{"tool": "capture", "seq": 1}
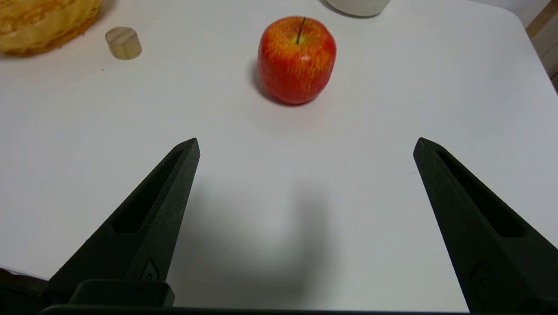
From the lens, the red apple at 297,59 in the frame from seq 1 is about twenty-six centimetres away.
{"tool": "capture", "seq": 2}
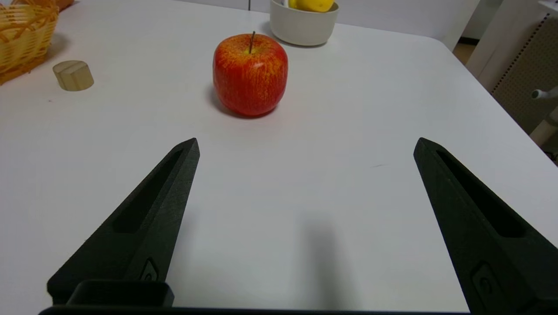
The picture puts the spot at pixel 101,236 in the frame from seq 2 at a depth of eight centimetres.
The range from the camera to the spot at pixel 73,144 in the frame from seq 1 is twenty-five centimetres.
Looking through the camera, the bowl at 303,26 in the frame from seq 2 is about forty-four centimetres away.
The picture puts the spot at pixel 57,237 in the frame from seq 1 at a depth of twenty-one centimetres.
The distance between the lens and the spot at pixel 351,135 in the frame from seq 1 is thirty centimetres.
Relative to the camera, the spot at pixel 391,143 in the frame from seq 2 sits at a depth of thirty centimetres.
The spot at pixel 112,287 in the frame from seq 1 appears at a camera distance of six centimetres.
